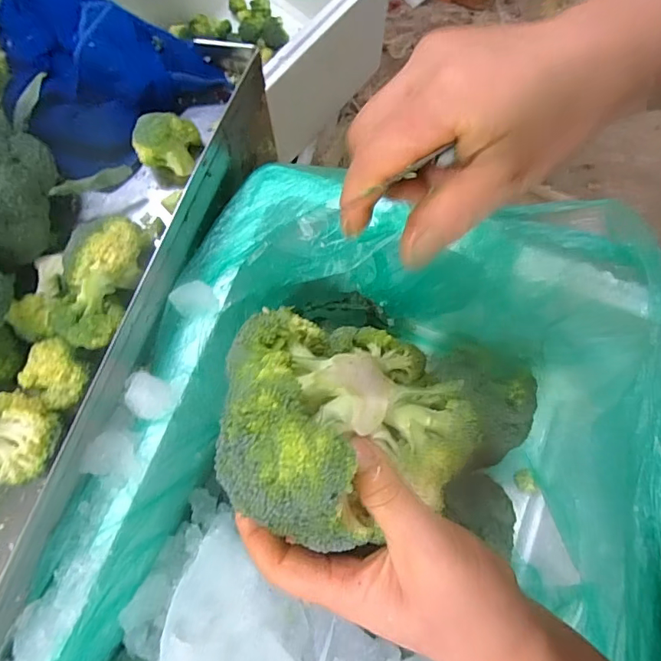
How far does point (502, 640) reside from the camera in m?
0.198

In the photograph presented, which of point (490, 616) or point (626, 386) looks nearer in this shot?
point (490, 616)

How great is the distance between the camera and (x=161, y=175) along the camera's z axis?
385 millimetres

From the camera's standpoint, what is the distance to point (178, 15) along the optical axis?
1.161 m

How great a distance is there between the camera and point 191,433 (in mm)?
402

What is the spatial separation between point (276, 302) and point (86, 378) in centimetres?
17.8

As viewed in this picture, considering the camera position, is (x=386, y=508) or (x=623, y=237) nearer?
(x=386, y=508)

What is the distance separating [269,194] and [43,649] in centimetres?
35.4

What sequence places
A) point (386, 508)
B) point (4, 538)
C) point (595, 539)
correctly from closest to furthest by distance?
point (386, 508) < point (4, 538) < point (595, 539)

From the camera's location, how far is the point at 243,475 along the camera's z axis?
18.1 centimetres

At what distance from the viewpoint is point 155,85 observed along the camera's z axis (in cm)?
36.8

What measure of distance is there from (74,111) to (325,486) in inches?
14.53

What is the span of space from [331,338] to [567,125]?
0.502 feet

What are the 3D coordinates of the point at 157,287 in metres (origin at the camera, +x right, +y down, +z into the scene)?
(-0.126, -0.031, 0.338)

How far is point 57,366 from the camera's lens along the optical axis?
312mm

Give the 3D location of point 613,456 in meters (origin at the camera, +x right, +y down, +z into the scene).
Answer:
(0.258, 0.115, 0.420)

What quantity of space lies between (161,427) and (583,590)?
1.220ft

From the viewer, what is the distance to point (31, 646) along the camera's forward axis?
11.85 inches

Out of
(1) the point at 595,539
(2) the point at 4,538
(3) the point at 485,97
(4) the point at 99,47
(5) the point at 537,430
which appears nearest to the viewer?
(3) the point at 485,97

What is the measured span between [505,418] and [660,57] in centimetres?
34.5

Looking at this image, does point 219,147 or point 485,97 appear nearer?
point 485,97

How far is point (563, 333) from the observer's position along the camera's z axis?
43.1 centimetres

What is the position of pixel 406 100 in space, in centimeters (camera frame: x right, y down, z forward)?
(3.1, -9.3, 18.5)
